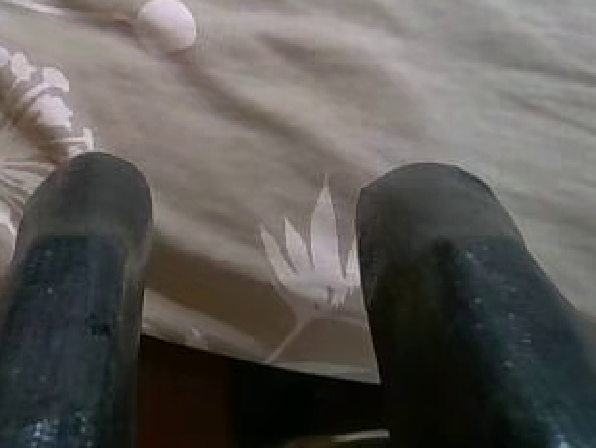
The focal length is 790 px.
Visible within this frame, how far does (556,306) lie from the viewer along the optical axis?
70 millimetres

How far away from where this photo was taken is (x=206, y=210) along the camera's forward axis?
262mm

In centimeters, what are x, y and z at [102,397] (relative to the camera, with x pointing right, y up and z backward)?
(-1.5, -1.3, -5.9)

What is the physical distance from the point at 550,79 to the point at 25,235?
236 mm

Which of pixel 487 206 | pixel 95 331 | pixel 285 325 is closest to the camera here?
pixel 95 331

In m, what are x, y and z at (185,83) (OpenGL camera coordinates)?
(-0.038, 0.048, -0.262)

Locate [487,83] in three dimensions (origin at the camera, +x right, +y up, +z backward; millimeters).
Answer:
(64, 49, -274)

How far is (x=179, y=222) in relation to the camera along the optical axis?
26.2cm

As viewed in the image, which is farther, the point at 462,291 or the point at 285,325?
the point at 285,325

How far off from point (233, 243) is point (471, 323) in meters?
0.199

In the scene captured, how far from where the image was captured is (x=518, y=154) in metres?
0.274

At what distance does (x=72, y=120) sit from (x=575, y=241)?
0.174 meters

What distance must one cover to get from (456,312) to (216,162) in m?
0.198

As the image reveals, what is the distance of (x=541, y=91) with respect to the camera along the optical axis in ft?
0.907

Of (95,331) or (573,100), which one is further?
(573,100)

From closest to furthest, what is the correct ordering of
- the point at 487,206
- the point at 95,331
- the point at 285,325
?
the point at 95,331 → the point at 487,206 → the point at 285,325

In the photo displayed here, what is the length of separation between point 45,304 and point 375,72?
0.722 feet

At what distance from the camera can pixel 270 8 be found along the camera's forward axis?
0.877 ft

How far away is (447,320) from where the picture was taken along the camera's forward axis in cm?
7.2

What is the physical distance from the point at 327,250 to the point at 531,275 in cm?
19.4

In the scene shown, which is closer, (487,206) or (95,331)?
(95,331)

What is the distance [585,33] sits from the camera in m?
0.280

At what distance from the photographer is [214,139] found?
0.262m
